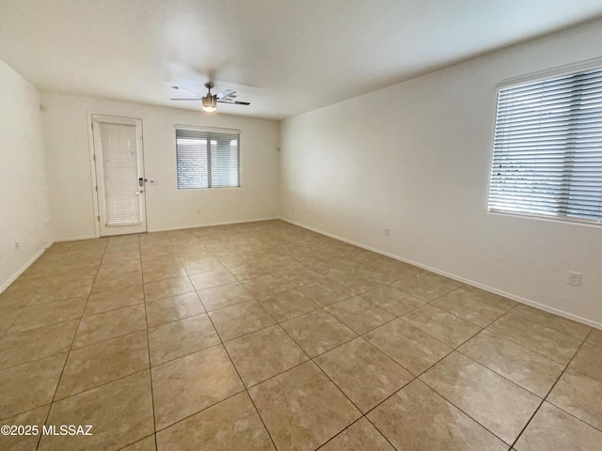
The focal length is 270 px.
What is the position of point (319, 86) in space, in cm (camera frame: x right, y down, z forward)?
(28, -212, 416)

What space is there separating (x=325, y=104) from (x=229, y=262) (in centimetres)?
350

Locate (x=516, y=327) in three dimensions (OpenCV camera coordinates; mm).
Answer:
(1929, 912, 2434)

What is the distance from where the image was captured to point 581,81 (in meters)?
2.43

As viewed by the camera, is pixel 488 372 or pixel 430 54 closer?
pixel 488 372

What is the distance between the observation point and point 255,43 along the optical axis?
2789 millimetres

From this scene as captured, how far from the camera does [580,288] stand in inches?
98.4

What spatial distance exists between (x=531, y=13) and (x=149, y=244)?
18.5 ft

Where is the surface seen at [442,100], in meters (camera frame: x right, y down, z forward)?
(1.77, -1.57, 3.41)

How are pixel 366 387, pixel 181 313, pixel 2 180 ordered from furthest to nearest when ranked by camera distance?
pixel 2 180, pixel 181 313, pixel 366 387

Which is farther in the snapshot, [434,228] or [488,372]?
[434,228]

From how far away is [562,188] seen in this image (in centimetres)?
260

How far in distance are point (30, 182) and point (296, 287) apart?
164 inches

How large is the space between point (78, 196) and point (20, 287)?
248 cm

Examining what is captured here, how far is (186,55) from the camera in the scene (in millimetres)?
3096

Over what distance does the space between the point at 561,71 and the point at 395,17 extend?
5.36ft

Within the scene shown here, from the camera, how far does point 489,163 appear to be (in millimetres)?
3051

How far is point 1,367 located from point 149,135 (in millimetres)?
4669

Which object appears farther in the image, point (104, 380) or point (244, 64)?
point (244, 64)

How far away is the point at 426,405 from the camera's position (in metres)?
1.60

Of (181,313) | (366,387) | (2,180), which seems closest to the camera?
(366,387)

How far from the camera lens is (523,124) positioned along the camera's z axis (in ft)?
9.12

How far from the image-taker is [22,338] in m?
2.15
